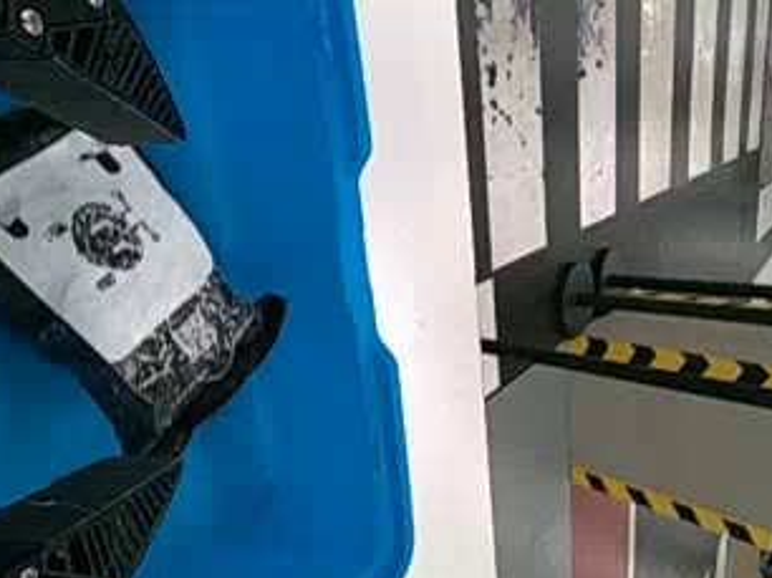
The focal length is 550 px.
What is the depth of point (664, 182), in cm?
318.3
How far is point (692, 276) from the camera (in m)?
3.91
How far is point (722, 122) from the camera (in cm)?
406.6
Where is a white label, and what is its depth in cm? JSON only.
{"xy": [84, 225], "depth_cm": 17.5}
